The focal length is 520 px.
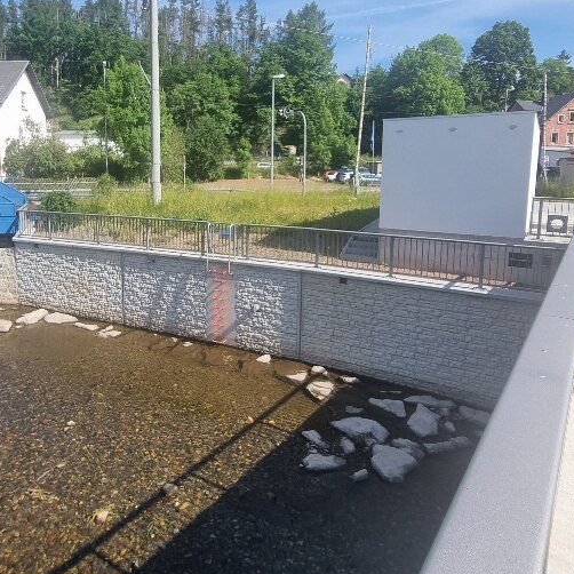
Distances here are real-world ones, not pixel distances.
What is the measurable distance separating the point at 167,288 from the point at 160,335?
1370 millimetres

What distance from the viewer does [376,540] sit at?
24.4ft

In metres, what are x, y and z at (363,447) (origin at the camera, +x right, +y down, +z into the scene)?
(1.26, 2.71, 9.49)

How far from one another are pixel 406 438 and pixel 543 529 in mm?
8998

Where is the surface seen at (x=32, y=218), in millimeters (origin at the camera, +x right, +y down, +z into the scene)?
(-8356, -2215, 16199)

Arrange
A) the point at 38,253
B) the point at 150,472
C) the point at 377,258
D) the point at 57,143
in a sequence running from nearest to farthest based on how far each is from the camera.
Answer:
the point at 150,472, the point at 377,258, the point at 38,253, the point at 57,143

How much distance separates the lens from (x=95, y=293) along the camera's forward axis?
50.1 ft

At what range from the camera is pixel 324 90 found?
46.8m

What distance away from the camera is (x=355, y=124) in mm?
51238

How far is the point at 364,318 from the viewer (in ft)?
39.6

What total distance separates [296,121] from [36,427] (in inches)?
1633

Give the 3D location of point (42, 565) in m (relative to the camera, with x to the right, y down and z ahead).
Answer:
(-3.01, 3.39, 6.51)

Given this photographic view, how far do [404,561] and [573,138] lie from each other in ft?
183

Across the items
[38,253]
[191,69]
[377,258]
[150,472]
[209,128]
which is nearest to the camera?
[150,472]

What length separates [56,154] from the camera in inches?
1170

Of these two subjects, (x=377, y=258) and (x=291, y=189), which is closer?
(x=377, y=258)

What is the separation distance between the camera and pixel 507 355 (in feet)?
35.2

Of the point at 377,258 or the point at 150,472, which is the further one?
the point at 377,258

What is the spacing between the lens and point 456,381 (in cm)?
1140

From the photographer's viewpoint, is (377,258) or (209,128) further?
(209,128)

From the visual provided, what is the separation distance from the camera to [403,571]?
22.9ft

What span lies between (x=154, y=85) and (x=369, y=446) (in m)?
13.8

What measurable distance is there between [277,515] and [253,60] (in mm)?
56164
